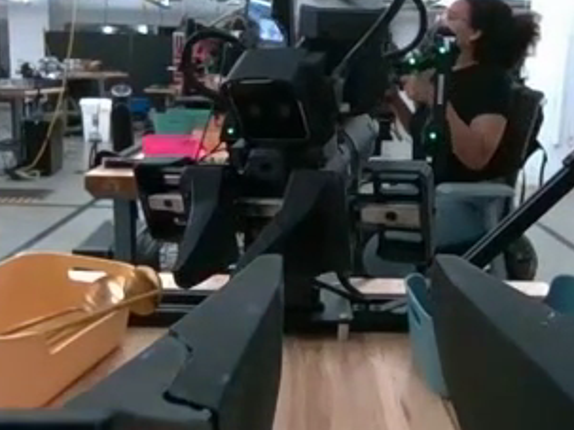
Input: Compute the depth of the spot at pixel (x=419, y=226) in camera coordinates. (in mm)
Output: 328 millimetres or so.
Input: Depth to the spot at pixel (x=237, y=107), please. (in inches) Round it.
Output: Roughly 14 inches.
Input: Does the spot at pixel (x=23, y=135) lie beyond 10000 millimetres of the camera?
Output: nope
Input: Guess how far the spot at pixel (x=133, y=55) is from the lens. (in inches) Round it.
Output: Around 206 inches.
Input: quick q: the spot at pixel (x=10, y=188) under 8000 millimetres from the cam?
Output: yep
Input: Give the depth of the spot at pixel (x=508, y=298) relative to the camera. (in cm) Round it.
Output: 8 centimetres, roughly.
